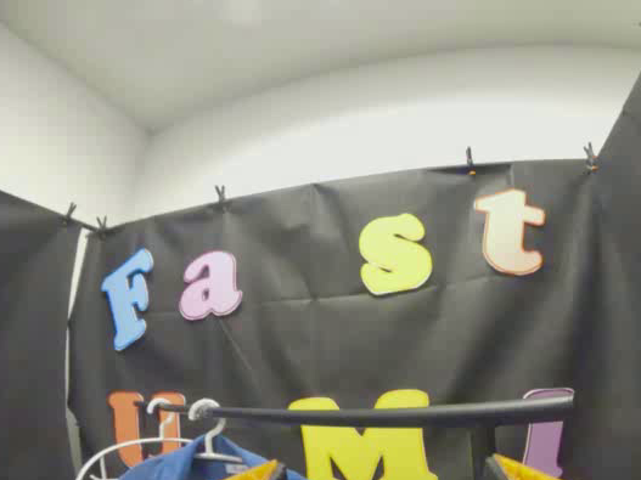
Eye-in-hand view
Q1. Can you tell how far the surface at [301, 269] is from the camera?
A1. ~1.08 meters

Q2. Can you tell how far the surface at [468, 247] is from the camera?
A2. ~0.99 meters

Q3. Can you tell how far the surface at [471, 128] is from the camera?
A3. ~1.63 meters

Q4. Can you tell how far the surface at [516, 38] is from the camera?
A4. ~1.91 meters

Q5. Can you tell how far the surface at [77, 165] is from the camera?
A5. ~1.77 meters

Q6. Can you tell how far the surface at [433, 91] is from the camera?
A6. ~1.83 meters

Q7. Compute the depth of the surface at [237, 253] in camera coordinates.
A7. ~1.14 meters

